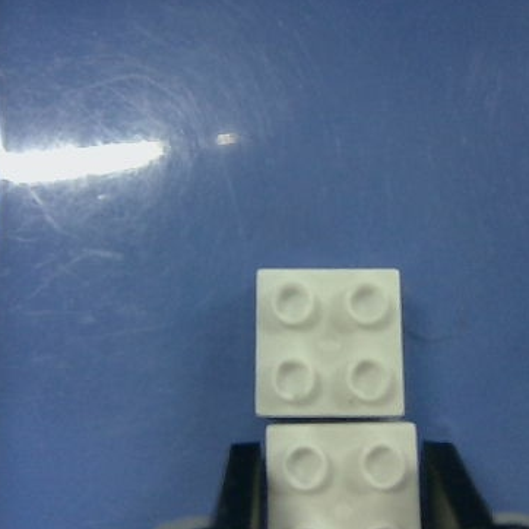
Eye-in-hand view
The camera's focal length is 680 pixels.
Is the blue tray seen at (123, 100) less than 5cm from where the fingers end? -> no
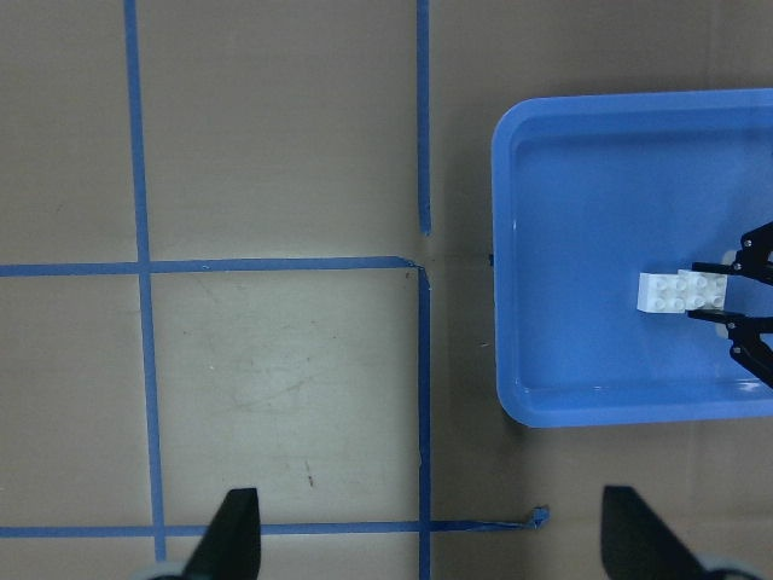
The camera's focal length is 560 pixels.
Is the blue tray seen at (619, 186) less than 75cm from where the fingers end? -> yes
